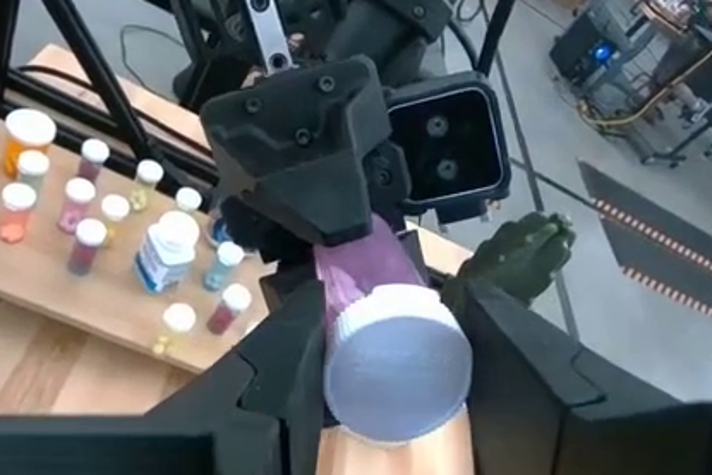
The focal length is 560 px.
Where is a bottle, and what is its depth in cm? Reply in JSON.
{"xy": [168, 251], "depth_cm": 53.7}
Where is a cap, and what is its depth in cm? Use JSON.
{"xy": [397, 388], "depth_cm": 9.0}
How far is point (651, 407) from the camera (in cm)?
5.8
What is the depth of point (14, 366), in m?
0.508
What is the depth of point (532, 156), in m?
3.559
